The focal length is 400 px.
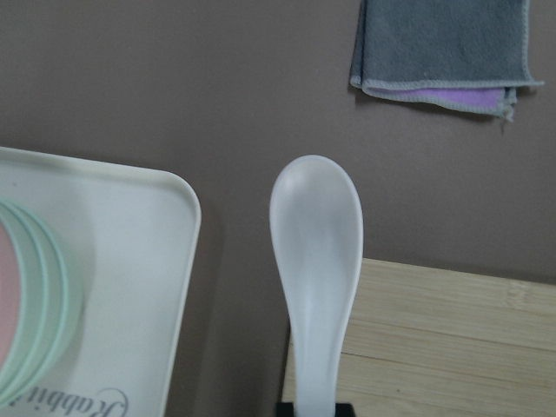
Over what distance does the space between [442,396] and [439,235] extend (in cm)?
10.6

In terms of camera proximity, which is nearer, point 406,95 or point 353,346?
point 353,346

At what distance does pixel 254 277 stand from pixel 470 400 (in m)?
0.16

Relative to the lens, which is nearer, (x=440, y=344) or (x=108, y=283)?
(x=440, y=344)

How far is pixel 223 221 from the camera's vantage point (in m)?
0.30

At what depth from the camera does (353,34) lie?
323mm

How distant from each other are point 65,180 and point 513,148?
33.9 centimetres

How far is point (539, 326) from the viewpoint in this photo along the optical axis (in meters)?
0.26

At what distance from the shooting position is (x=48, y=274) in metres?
0.23

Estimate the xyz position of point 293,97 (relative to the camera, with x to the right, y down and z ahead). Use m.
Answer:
(0.011, -0.086, 0.315)

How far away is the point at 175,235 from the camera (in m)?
0.30

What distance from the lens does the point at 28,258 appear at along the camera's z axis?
0.722 feet

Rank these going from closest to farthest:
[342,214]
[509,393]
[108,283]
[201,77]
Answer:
[342,214]
[509,393]
[108,283]
[201,77]

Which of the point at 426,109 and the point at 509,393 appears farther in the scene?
the point at 426,109

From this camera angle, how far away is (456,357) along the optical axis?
0.858ft

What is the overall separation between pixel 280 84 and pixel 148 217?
0.476ft

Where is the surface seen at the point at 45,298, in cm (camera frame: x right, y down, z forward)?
(-13.1, 5.1, 22.6)

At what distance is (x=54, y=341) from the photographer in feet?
0.78

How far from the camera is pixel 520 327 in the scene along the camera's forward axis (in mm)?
262

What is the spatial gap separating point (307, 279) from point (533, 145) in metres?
0.23

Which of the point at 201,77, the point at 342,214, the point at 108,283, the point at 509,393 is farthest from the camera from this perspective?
the point at 201,77

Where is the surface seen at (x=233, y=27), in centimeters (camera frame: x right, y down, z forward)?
(-3.8, -14.8, 33.0)

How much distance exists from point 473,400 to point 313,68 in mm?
262
